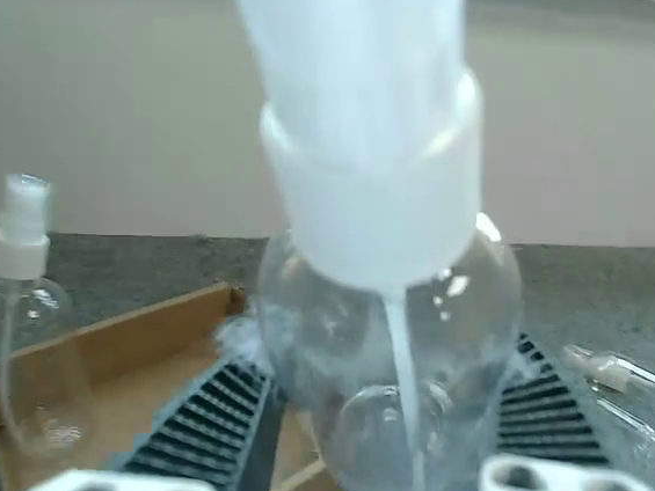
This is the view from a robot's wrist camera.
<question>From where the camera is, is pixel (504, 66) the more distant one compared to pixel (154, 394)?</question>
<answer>yes</answer>
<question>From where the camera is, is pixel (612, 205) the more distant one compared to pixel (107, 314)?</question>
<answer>yes</answer>
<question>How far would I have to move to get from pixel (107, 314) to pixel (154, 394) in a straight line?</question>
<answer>9.3 cm</answer>
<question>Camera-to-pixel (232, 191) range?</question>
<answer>47.5 cm</answer>
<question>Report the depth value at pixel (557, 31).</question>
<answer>43.9 cm</answer>
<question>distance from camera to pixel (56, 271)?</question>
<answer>41.8 cm</answer>
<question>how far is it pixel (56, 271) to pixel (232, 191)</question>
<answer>15.6 cm</answer>
